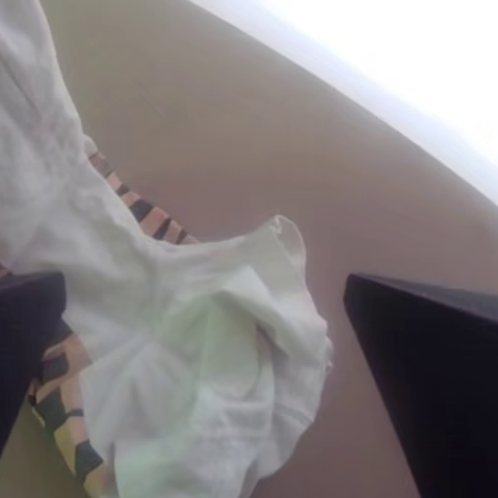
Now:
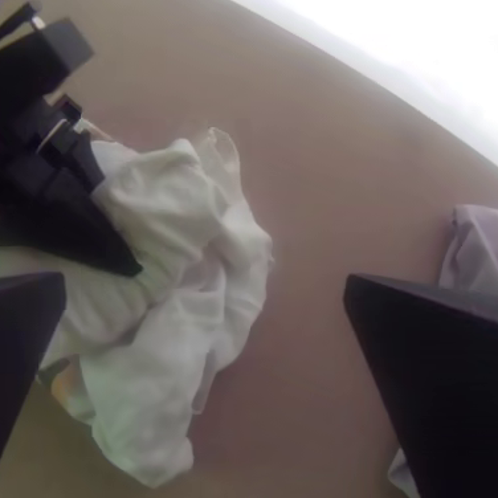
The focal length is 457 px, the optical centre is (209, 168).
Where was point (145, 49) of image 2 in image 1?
[208, 119]
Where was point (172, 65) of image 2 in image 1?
[237, 139]
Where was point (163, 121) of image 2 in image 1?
[224, 203]
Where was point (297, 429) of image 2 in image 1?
out of view
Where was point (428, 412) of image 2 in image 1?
on the gripper
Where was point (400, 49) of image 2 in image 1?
[470, 122]
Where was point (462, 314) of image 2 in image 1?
on the gripper
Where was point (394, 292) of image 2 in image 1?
on the gripper
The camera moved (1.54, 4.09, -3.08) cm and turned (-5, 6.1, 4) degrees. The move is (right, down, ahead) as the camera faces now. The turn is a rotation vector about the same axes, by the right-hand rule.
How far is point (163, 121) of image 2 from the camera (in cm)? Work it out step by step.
Match in image 1: (224, 203)
Lens distortion: small
Corrected for the turn = (224, 203) rotated by (5, -6.1, -4) degrees = (176, 164)
Disparity in y = 164 - 121 = 43 px
Pixels from centre = 164 - 168 = -4 px
Depth = (focal length * move down - pixels from centre * move ahead) / disparity = (457 * 4.09 - (-4) * (-3.08)) / 43 = (1869.13 - 12.32) / 43 = 1856.81 / 43 = 43.2 cm
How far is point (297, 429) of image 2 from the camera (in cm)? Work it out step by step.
Match in image 1: out of view, so can't triangulate
Estimated depth ~ 31.7 cm
